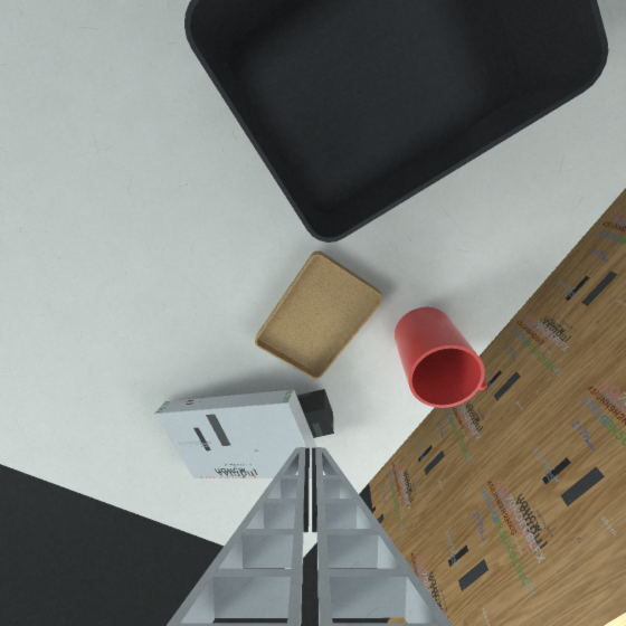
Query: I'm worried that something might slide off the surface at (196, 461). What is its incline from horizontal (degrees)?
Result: 13
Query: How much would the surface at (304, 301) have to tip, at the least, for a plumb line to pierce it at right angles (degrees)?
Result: 0
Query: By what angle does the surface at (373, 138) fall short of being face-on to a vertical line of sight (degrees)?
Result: 0
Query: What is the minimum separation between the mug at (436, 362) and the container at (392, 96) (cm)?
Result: 14.9
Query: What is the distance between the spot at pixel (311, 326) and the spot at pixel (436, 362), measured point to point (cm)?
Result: 16.5
